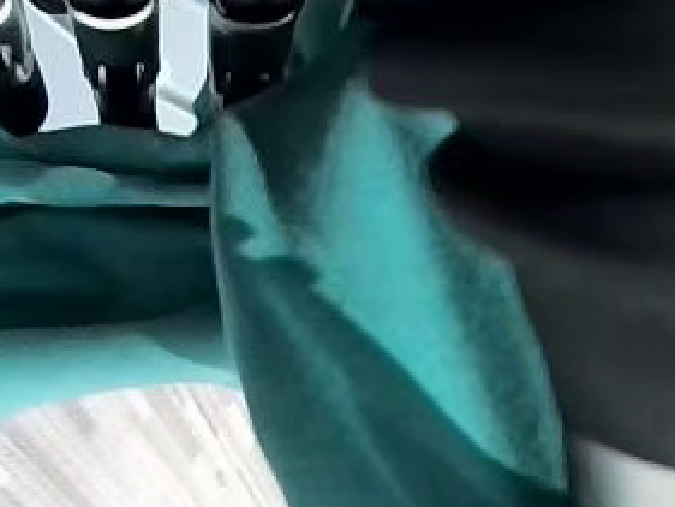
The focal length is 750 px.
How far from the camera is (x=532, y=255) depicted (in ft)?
0.23

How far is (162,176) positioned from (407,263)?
0.06m

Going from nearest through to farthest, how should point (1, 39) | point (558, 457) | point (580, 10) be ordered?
point (580, 10)
point (558, 457)
point (1, 39)

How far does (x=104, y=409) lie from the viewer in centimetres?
89.5

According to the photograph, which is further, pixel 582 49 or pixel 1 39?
pixel 1 39

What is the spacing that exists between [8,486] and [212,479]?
413 mm

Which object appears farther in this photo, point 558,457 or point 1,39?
point 1,39

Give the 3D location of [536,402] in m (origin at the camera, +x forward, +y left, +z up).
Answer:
(0.098, -0.024, -0.019)

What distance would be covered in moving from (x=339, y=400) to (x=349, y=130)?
3.7 centimetres

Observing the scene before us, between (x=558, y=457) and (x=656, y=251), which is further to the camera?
(x=558, y=457)

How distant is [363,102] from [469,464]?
50 mm

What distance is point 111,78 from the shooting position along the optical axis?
0.14m

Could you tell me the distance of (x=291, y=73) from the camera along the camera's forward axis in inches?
5.01

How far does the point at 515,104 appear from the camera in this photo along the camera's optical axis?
0.06 m

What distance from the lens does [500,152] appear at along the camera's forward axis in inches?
2.70

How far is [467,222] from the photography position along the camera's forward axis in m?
0.08

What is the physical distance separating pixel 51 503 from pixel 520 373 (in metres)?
0.88

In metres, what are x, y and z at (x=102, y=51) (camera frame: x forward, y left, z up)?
(0.137, 0.044, 0.038)

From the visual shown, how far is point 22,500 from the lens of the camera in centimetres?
80.8

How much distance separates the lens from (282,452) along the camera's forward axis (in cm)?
9.5

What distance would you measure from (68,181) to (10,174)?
1.1 centimetres

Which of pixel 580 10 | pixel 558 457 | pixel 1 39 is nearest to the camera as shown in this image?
pixel 580 10

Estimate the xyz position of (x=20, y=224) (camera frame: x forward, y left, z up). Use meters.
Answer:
(0.138, 0.061, 0.006)
